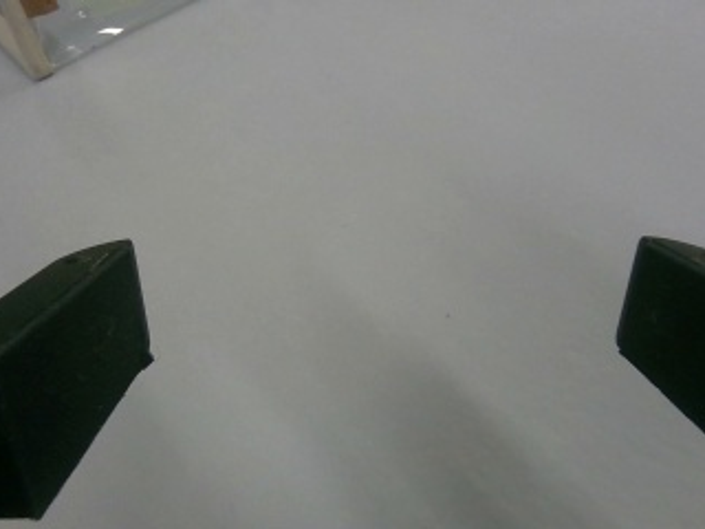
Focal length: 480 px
In camera coordinates, the spot at (40, 181) has a depth of 0.211 metres.
In camera coordinates, the spot at (313, 23) has a depth of 0.261 metres.
In camera coordinates, the spot at (349, 347) has a depth of 0.159 metres.
In camera coordinates, the spot at (481, 58) has a depth of 0.234 metres.
In camera coordinates, the spot at (582, 23) has a depth of 0.243 metres.
